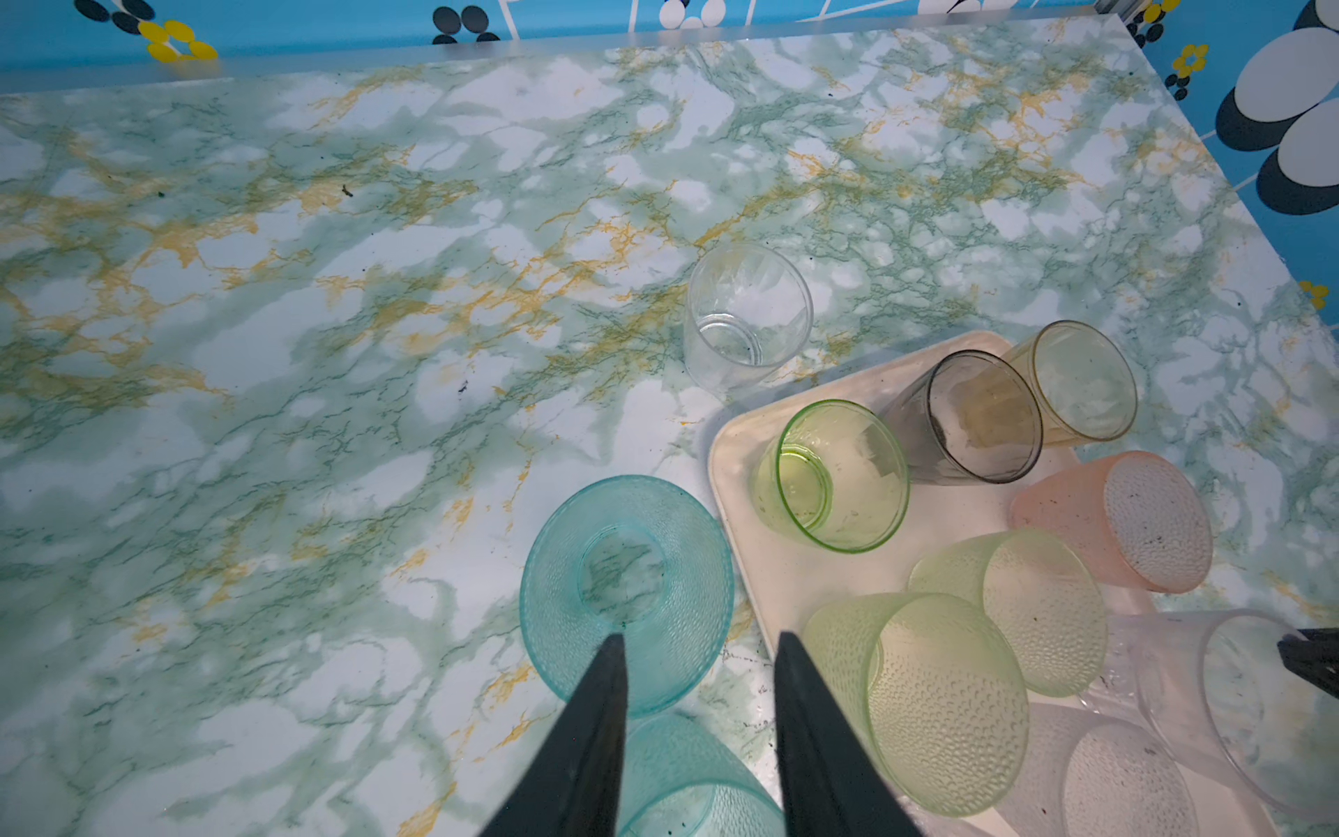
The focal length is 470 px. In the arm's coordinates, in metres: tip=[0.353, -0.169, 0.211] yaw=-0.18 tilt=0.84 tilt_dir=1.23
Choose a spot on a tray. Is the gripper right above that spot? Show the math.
Tray: pixel (797, 577)
Spot straight below the gripper: (631, 604)
Offset right in the picture ≈ 0.103 m
Offset up in the picture ≈ 0.014 m
Picture right, in the arm's axes = (cos(yaw), sin(yaw)) = (cos(-0.18), sin(-0.18)) = (0.984, -0.179)
Picture up, in the arm's axes = (-sin(yaw), cos(yaw)) = (0.179, 0.984)
Move = offset right · picture right + offset up · picture up = 0.103 · (0.984, -0.179) + 0.014 · (0.179, 0.984) = (0.104, -0.005) m
New position = tip + move = (0.353, -0.169) + (0.104, -0.005) = (0.457, -0.174) m
Distance to move = √(0.104² + (-0.005)²) = 0.104 m
Lined up (within 0.02 m)? 0.104 ≥ 0.02, so no
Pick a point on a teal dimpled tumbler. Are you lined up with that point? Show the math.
Teal dimpled tumbler: pixel (630, 570)
Spot straight below the gripper: (631, 604)
Offset right in the picture ≈ -0.002 m
Offset up in the picture ≈ 0.017 m
Picture right, in the arm's axes = (cos(yaw), sin(yaw)) = (cos(-0.18), sin(-0.18)) = (0.984, -0.179)
Picture up, in the arm's axes = (-sin(yaw), cos(yaw)) = (0.179, 0.984)
Move = offset right · picture right + offset up · picture up = -0.002 · (0.984, -0.179) + 0.017 · (0.179, 0.984) = (0.001, 0.017) m
New position = tip + move = (0.353, -0.169) + (0.001, 0.017) = (0.354, -0.152) m
Distance to move = √(0.001² + 0.017²) = 0.017 m
Lined up (within 0.02 m)? 0.017 < 0.02, so yes
